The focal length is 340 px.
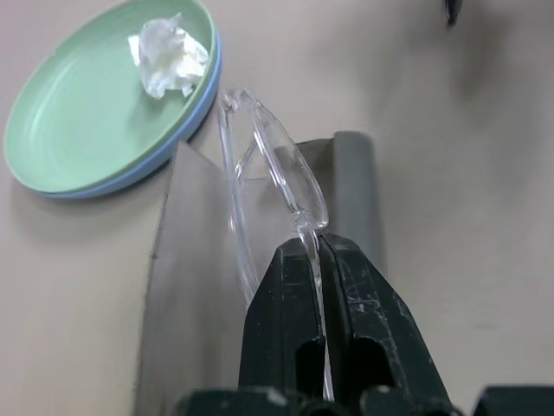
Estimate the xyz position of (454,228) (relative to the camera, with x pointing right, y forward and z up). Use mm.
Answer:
(86, 165, -9)

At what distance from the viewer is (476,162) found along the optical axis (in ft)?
0.574

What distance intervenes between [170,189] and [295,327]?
0.432ft

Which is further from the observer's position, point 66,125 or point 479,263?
point 66,125

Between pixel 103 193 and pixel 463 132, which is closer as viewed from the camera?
pixel 463 132

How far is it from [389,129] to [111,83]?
9.46 inches

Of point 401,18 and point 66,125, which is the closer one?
point 401,18

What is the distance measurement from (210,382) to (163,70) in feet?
0.739

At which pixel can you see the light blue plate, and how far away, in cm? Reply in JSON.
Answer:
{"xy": [157, 165], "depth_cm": 23.4}

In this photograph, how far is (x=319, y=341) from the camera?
0.061 m

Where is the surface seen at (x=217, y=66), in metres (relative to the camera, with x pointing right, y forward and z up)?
(-0.042, 0.246, 0.104)

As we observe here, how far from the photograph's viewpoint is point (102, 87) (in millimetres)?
299

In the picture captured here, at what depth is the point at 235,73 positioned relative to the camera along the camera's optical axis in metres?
0.252

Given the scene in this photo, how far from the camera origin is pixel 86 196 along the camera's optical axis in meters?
0.239

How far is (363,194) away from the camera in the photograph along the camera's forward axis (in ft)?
0.512

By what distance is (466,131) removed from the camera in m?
0.183

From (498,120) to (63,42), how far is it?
377 mm

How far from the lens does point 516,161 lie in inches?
6.63
